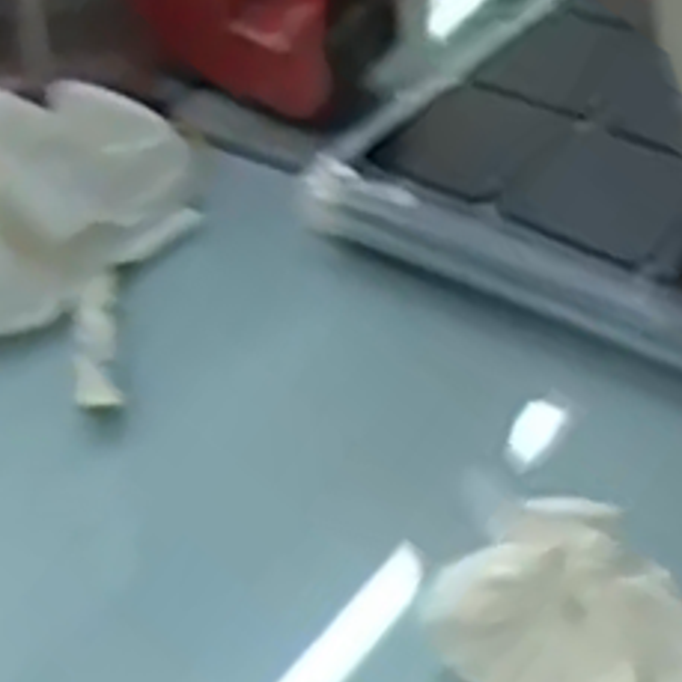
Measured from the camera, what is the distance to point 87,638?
1.426 m

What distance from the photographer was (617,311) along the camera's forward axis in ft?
1.620

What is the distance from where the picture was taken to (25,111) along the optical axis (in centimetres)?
55.2

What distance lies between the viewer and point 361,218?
1.770ft

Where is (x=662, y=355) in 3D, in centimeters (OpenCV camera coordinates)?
(8.9, 0.4, 48.9)

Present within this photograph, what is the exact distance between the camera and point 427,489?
4.267 ft

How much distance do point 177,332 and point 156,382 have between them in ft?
0.159

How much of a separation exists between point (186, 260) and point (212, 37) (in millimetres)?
636

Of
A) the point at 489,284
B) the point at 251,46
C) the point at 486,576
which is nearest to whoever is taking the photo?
the point at 486,576

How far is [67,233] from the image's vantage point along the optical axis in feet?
1.773

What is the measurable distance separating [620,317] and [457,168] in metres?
0.295

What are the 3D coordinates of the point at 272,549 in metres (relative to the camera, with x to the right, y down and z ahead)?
(-0.055, 0.166, 1.372)

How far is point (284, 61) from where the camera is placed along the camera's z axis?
0.602 m

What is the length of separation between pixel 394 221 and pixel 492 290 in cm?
3.9

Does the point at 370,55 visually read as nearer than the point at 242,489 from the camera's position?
Yes

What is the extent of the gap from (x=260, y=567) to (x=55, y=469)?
0.184 meters

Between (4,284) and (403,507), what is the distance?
2.674 ft

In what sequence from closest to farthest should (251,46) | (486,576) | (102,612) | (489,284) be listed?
1. (486,576)
2. (489,284)
3. (251,46)
4. (102,612)

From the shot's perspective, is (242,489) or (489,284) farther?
(242,489)

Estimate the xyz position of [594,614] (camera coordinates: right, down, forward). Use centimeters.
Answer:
(5.8, 6.3, 40.1)

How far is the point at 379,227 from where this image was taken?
0.536 meters

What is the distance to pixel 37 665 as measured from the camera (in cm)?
143.6
